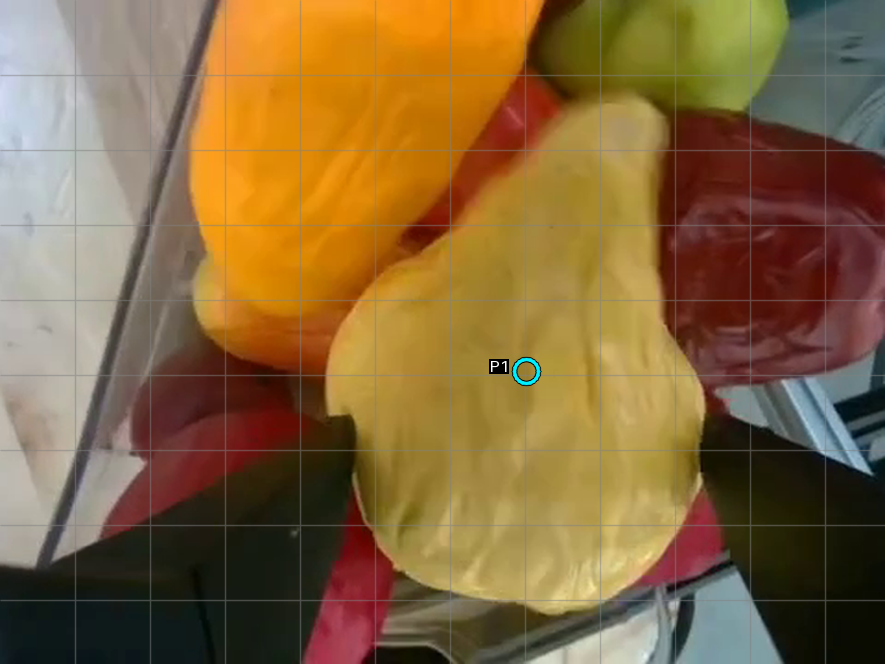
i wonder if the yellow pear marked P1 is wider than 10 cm No.
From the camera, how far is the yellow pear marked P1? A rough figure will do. Around 10 cm.
